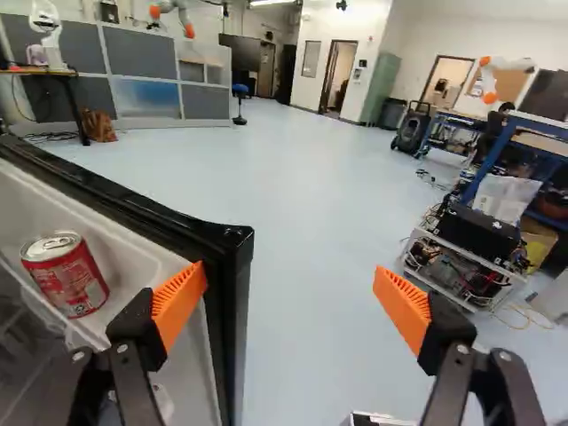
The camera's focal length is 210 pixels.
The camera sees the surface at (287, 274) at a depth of 1234 millimeters.
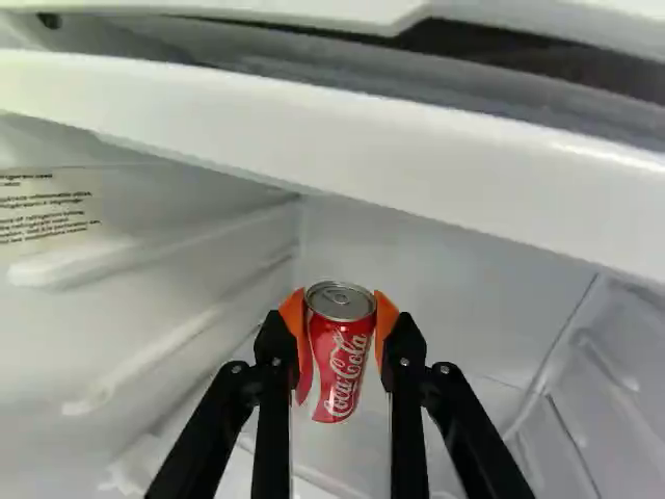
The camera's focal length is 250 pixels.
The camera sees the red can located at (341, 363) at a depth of 181 millimeters.
